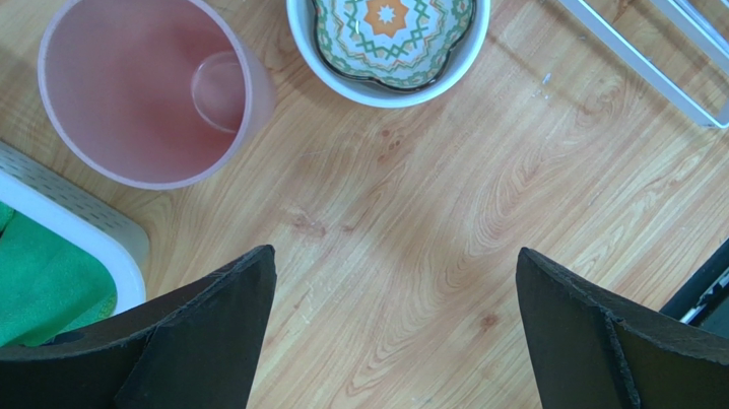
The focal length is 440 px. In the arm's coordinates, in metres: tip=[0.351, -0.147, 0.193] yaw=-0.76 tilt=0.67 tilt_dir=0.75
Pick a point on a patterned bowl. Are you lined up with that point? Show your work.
Patterned bowl: pixel (393, 3)
Going straight down, the gripper lands at: (385, 180)
Gap right in the picture ~ 0.004 m
Gap up in the picture ~ 0.120 m
Picture right, in the arm's axes = (cos(yaw), sin(yaw)) = (cos(-0.76), sin(-0.76)) = (0.725, -0.689)
Picture up, in the arm's axes = (-sin(yaw), cos(yaw)) = (0.689, 0.725)
Move = gap right * picture right + gap up * picture up = 0.004 * (0.725, -0.689) + 0.120 * (0.689, 0.725) = (0.086, 0.084) m
Goal = tip + move = (0.351, -0.147) + (0.086, 0.084) = (0.437, -0.063) m
Distance to move = sqrt(0.086**2 + 0.084**2) = 0.120 m
Lined up (within 0.02 m)? 0.120 >= 0.02, so no
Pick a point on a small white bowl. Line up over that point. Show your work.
Small white bowl: pixel (362, 92)
Going straight down, the gripper lands at: (385, 180)
Gap right in the picture ~ -0.015 m
Gap up in the picture ~ 0.060 m
Picture right, in the arm's axes = (cos(yaw), sin(yaw)) = (cos(-0.76), sin(-0.76)) = (0.725, -0.689)
Picture up, in the arm's axes = (-sin(yaw), cos(yaw)) = (0.689, 0.725)
Move = gap right * picture right + gap up * picture up = -0.015 * (0.725, -0.689) + 0.060 * (0.689, 0.725) = (0.030, 0.054) m
Goal = tip + move = (0.351, -0.147) + (0.030, 0.054) = (0.381, -0.093) m
Distance to move = sqrt(0.030**2 + 0.054**2) = 0.062 m
Lined up already (within 0.02 m)? 0.062 >= 0.02, so no
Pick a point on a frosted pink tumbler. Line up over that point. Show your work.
Frosted pink tumbler: pixel (158, 89)
Going straight down, the gripper lands at: (385, 180)
Gap right in the picture ~ -0.140 m
Gap up in the picture ~ 0.062 m
Picture right, in the arm's axes = (cos(yaw), sin(yaw)) = (cos(-0.76), sin(-0.76)) = (0.725, -0.689)
Picture up, in the arm's axes = (-sin(yaw), cos(yaw)) = (0.689, 0.725)
Move = gap right * picture right + gap up * picture up = -0.140 * (0.725, -0.689) + 0.062 * (0.689, 0.725) = (-0.059, 0.141) m
Goal = tip + move = (0.351, -0.147) + (-0.059, 0.141) = (0.292, -0.006) m
Distance to move = sqrt((-0.059)**2 + 0.141**2) = 0.153 m
Lined up already (within 0.02 m)? 0.153 >= 0.02, so no
